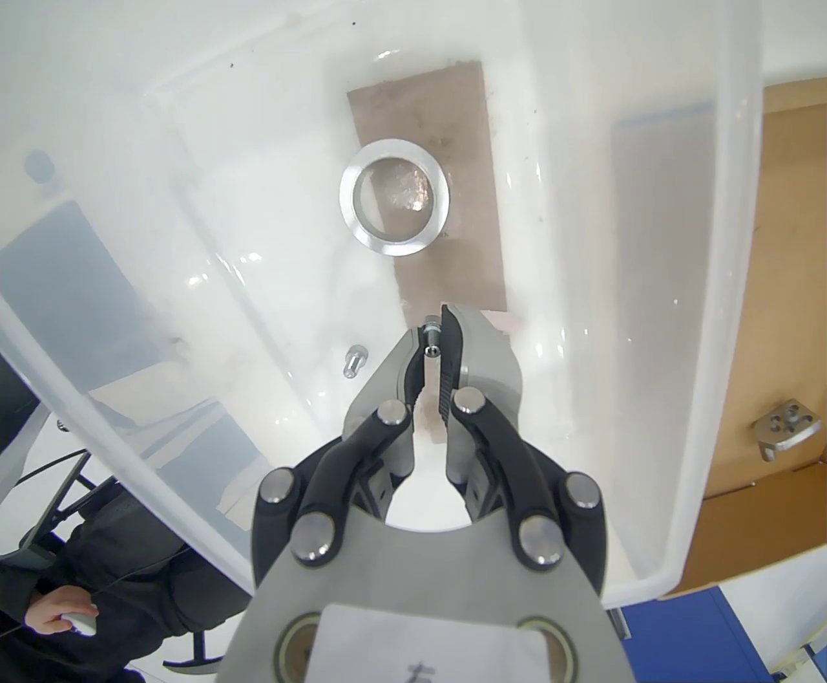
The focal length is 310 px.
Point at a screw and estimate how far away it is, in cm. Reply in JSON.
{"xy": [357, 354], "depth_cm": 18.6}
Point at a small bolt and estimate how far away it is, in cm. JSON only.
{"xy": [431, 328], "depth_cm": 12.6}
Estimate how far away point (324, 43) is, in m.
0.125
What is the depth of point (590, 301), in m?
0.183
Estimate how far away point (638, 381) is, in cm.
20.1
